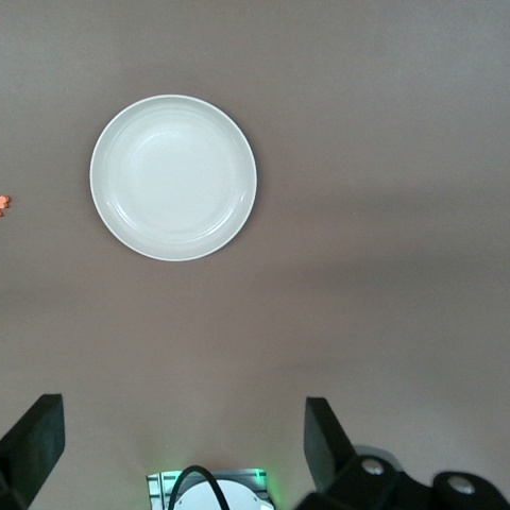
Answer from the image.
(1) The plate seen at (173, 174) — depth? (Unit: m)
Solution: approx. 0.507m
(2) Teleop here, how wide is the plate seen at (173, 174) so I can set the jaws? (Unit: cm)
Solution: approx. 19.8cm
